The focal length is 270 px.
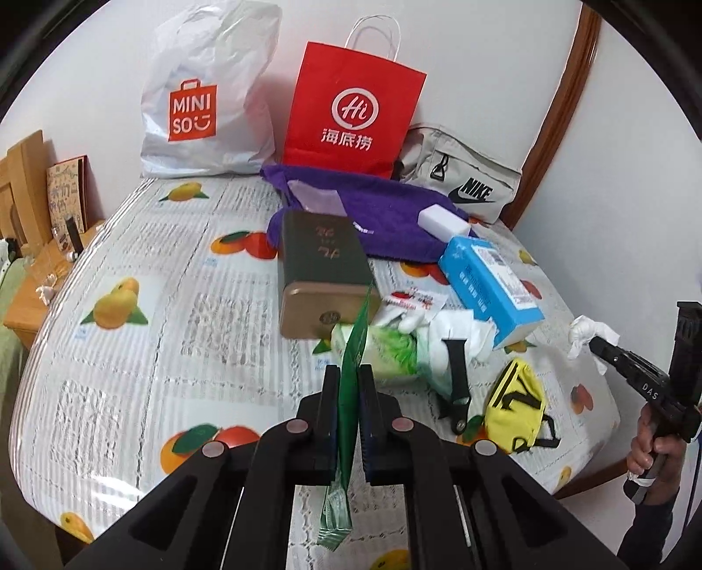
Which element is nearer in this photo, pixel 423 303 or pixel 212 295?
pixel 212 295

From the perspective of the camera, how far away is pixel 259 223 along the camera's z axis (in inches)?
13.23

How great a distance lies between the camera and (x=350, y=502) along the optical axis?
15.2 centimetres

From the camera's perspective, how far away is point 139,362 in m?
0.173

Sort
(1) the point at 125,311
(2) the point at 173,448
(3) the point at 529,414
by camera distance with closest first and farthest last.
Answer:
(2) the point at 173,448, (1) the point at 125,311, (3) the point at 529,414

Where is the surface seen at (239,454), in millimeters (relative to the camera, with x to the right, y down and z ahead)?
(-31, 43, 65)

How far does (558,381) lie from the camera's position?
29.6cm

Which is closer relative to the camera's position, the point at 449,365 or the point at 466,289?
the point at 449,365

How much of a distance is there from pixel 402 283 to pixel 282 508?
1.028 feet

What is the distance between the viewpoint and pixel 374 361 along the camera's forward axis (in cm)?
21.1

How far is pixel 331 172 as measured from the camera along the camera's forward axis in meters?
0.441

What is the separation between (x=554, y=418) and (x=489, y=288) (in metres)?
0.201

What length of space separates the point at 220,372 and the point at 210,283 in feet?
0.339

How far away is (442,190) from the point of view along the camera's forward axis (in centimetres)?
52.8

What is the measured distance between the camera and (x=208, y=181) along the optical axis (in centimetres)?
38.4

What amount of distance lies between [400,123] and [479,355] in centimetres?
43.8

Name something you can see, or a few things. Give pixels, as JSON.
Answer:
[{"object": "green packet", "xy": [351, 377]}]

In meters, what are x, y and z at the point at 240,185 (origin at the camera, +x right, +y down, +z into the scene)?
(-0.179, -0.201, 0.397)
